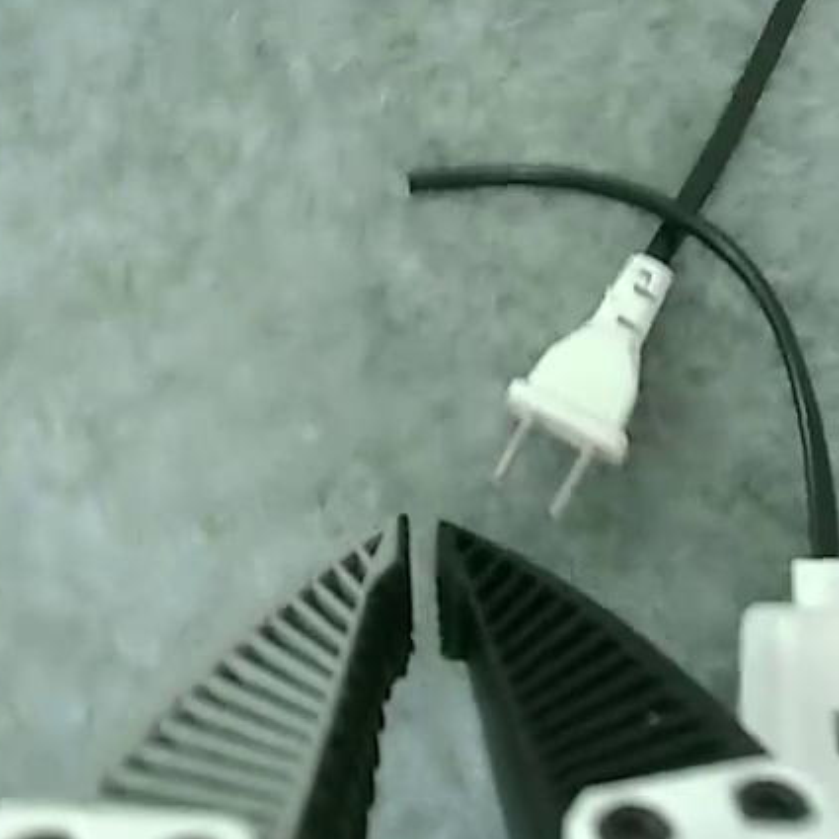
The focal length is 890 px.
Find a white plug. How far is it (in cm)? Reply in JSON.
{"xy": [579, 391], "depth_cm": 15.3}
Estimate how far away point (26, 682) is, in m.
0.162
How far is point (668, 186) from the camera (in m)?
0.170
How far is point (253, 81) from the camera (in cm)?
18.1
